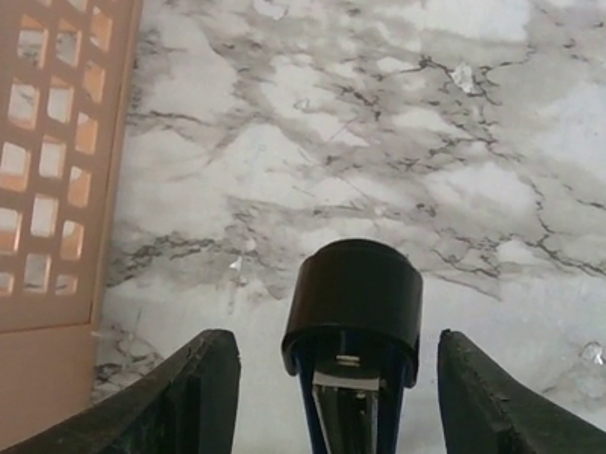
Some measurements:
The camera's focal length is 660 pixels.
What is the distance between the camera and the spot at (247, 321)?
27.0 centimetres
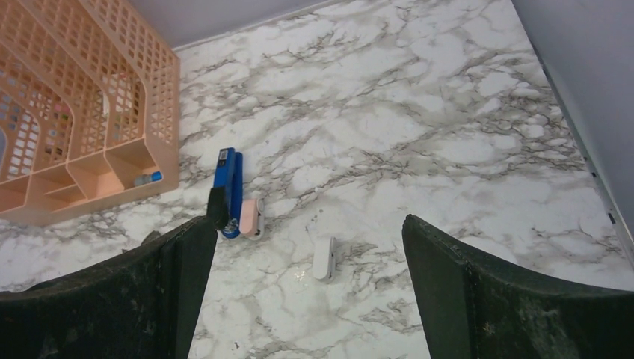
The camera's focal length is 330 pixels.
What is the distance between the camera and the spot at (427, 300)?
11.5 centimetres
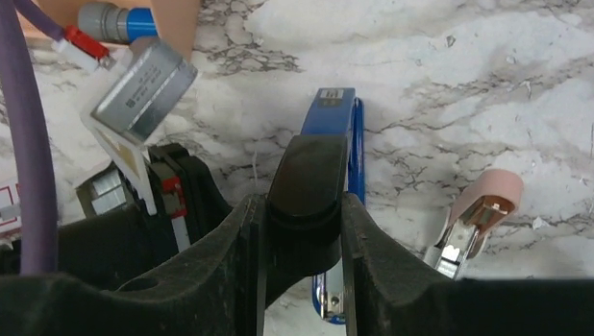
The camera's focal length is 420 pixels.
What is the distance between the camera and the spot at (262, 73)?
29.7 centimetres
